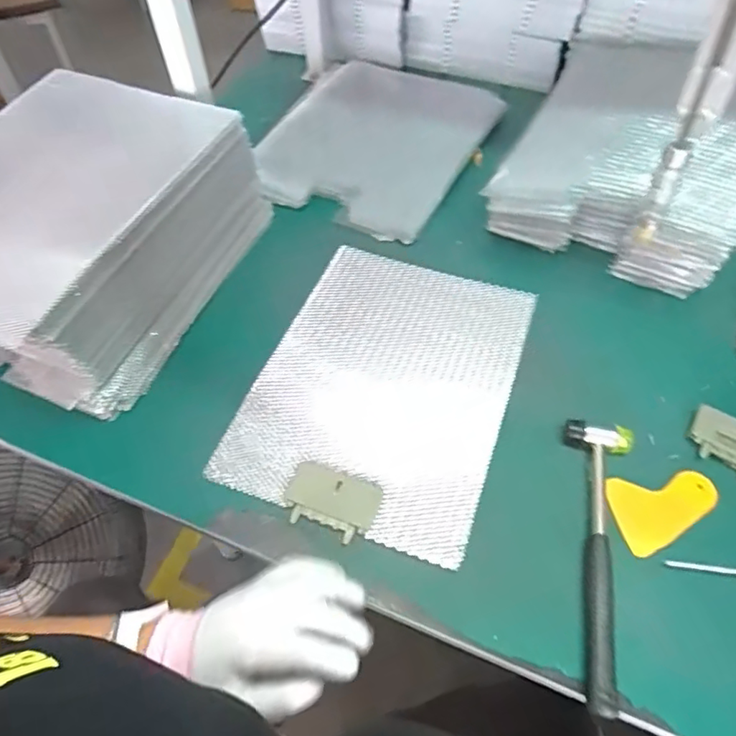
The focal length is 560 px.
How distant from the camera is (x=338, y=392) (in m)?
0.598

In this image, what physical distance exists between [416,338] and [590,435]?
0.207 m

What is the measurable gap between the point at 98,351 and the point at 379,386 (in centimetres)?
27.7

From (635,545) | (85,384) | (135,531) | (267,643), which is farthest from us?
(135,531)

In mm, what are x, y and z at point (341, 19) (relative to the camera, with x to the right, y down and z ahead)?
(-44, -569, 899)

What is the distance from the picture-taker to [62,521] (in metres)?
0.982

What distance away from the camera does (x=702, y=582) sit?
1.574ft

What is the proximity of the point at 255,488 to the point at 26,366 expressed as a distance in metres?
0.245

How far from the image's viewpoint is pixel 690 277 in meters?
0.617

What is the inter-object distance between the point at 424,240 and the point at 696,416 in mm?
364

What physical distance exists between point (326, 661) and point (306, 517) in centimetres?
14.5

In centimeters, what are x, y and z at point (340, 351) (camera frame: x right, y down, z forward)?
(-3.0, -1.9, 61.8)

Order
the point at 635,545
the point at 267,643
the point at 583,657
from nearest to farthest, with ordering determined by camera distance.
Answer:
the point at 267,643
the point at 583,657
the point at 635,545

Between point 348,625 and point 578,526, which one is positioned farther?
point 578,526

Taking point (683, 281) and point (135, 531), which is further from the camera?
point (135, 531)

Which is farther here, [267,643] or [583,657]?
[583,657]

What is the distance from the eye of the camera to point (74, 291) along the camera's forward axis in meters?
0.487

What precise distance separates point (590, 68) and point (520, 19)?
13.1 centimetres

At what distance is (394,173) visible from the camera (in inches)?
28.97

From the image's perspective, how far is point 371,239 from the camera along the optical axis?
0.709m

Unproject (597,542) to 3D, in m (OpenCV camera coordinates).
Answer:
(0.196, 0.148, 0.472)

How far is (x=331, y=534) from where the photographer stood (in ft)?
1.644

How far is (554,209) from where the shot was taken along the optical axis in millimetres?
618
